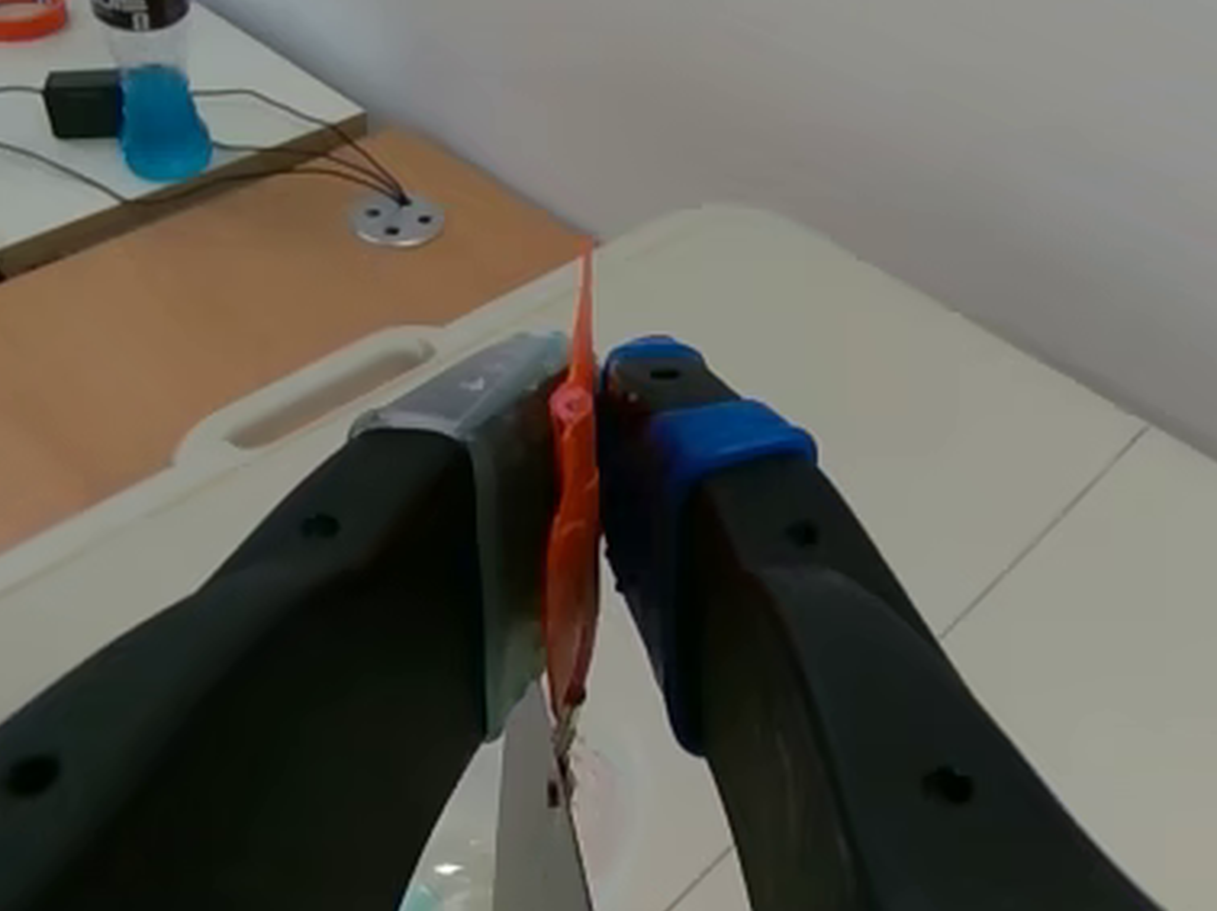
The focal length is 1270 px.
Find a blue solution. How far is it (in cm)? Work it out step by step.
Pixel: (169, 146)
Opposite edges: (165, 65), (165, 181)
Apparent size = 181 - 65 = 116 px
Real size: about 9.4 cm
Depth = focal length * real size / apparent size = 1270 * 9.4 / 116 = 102.9 cm
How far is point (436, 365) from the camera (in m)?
0.569
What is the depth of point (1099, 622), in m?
0.516
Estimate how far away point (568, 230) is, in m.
1.056
